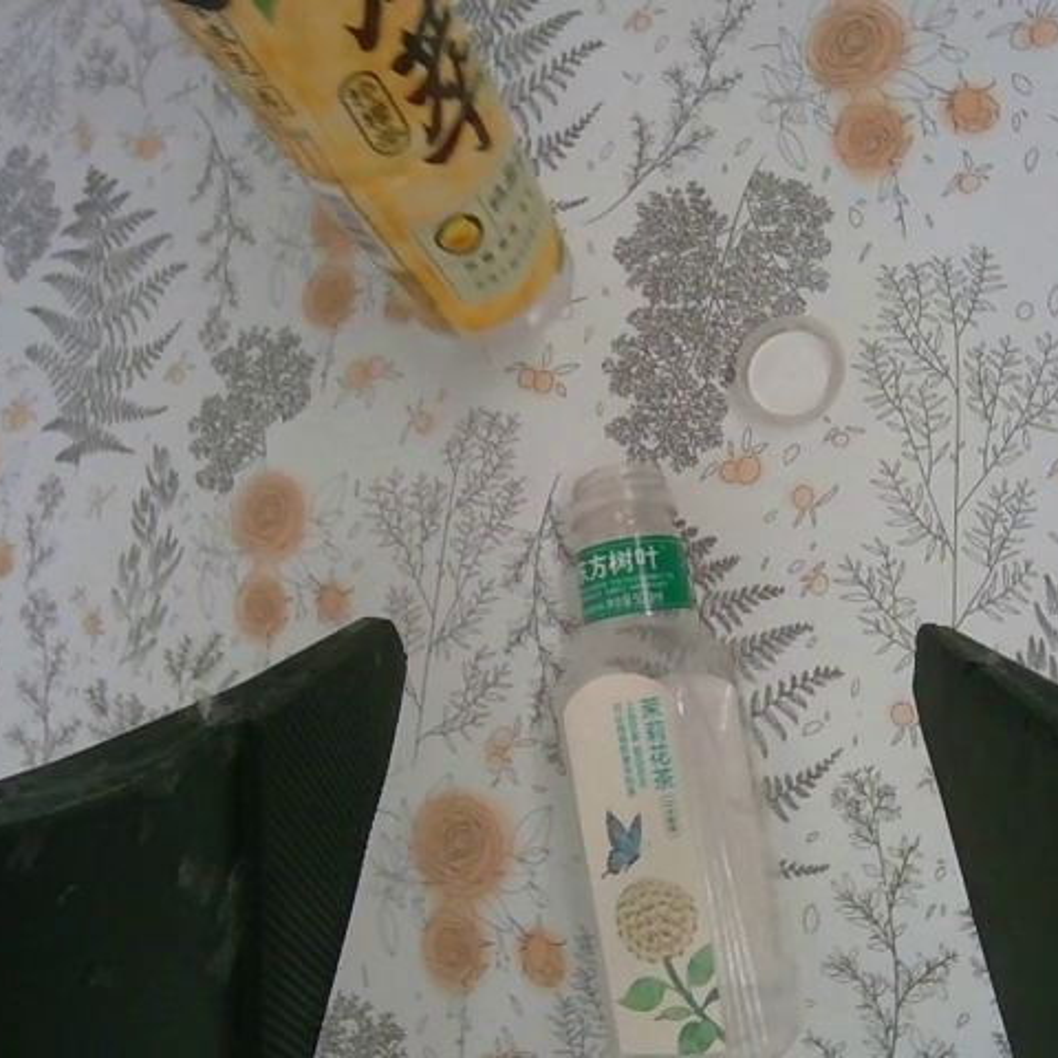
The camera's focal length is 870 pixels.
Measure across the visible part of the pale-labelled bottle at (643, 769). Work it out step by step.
True span ≈ 6.5 cm
Edges: (572, 781), (748, 752)
Span in pixels = sqrt((748 - 572)^2 + (781 - 752)^2) = 178 px
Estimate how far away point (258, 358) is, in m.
0.409
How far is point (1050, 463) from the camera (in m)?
0.313
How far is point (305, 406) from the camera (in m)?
0.399
